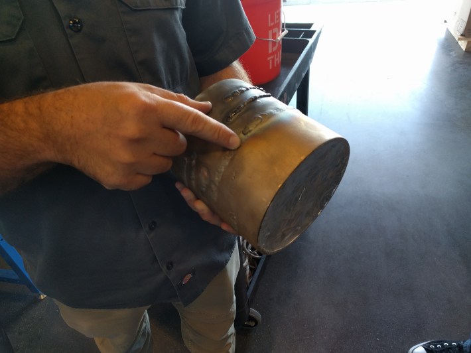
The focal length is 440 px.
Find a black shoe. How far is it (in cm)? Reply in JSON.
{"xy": [438, 347], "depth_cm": 138.8}
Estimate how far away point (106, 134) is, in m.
0.662
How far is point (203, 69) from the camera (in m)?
1.004
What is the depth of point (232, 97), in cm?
76.8
